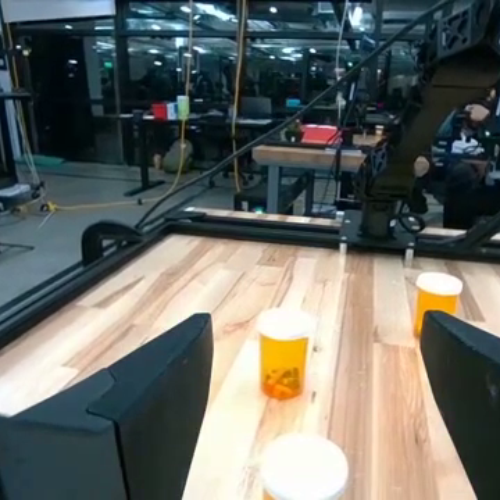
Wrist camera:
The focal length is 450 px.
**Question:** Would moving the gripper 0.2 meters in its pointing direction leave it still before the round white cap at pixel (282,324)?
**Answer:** Yes.

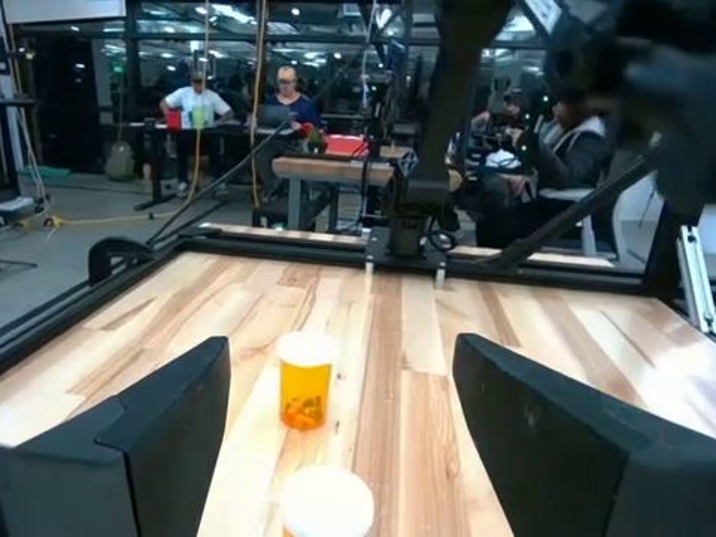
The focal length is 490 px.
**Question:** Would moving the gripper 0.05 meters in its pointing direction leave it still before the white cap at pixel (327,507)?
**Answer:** Yes.

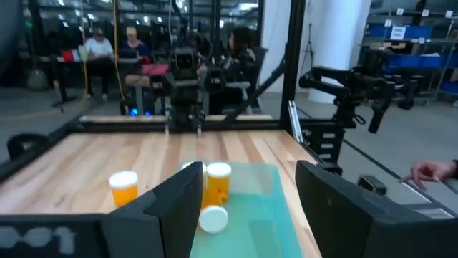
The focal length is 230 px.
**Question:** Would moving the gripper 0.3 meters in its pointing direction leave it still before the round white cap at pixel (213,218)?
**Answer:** No.

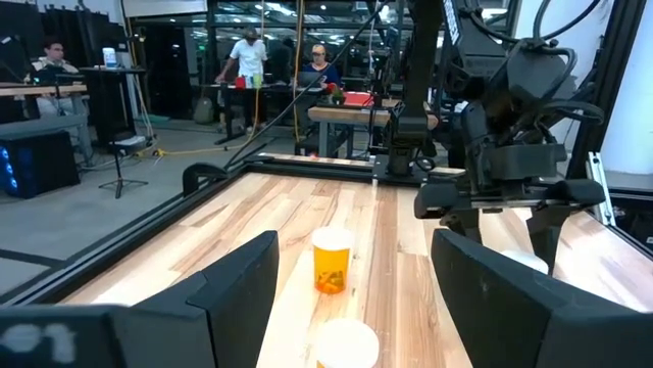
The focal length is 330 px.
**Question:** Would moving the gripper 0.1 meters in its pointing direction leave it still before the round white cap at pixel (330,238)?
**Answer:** Yes.

